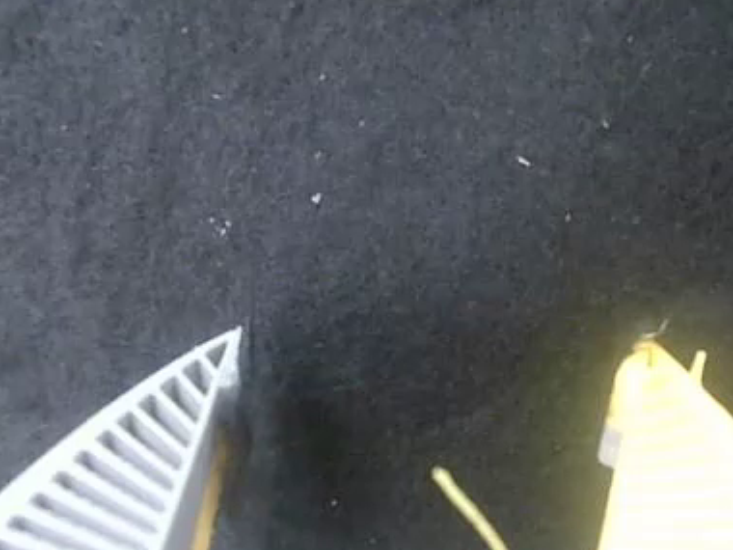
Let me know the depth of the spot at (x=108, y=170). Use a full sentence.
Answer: The distance between the lens and the spot at (x=108, y=170) is 13.9 centimeters.
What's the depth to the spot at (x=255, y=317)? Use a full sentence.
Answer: By my estimate, the spot at (x=255, y=317) is 13.8 centimeters from the camera.
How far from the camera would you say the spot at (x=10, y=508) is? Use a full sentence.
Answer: Along the camera's viewing axis, the spot at (x=10, y=508) is 9.5 centimeters out.
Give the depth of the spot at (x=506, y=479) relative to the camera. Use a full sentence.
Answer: The z-distance from the camera to the spot at (x=506, y=479) is 13.7 centimeters.
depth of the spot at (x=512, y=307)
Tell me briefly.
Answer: The depth at the spot at (x=512, y=307) is 13.7 centimeters.
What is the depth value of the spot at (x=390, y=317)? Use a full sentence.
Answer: The photo places the spot at (x=390, y=317) at a depth of 13.8 centimeters.
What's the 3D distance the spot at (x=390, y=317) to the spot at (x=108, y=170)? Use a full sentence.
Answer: The straight-line distance between the spot at (x=390, y=317) and the spot at (x=108, y=170) is 5.1 centimeters.
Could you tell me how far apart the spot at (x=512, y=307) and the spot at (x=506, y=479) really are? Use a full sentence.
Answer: The spot at (x=506, y=479) lies at a distance from the spot at (x=512, y=307) of about 2.6 centimeters.
